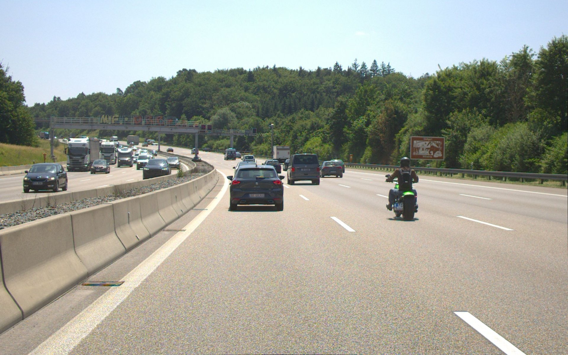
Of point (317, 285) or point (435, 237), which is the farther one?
point (435, 237)

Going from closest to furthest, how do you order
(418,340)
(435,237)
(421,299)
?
(418,340)
(421,299)
(435,237)

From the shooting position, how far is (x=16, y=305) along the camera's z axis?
9.24 meters

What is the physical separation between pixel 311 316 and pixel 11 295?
286 centimetres

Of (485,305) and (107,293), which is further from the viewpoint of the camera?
(107,293)

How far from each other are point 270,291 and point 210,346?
3565 mm

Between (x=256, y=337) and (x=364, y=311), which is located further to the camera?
(x=364, y=311)

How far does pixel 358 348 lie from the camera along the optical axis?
824 cm

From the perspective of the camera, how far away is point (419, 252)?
1707cm

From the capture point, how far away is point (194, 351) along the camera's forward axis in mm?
8155

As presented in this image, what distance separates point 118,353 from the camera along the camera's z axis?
8.03 m

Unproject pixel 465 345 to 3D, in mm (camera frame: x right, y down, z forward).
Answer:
(1527, 1421, 8441)

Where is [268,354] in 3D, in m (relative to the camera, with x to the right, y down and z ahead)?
(-0.11, 1.41, 7.96)

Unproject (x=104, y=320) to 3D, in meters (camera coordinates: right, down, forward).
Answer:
(-1.71, 1.40, 9.75)

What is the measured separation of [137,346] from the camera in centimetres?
831

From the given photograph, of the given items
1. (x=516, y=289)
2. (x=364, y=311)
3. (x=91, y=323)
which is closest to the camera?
(x=91, y=323)

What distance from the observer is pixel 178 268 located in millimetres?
14392

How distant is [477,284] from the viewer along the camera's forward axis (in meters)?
12.6

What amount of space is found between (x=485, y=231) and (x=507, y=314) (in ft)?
39.2

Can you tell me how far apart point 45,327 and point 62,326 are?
0.15m

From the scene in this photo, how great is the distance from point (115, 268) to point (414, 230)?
31.6ft

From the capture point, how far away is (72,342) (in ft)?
28.0

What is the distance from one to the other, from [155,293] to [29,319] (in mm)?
2373
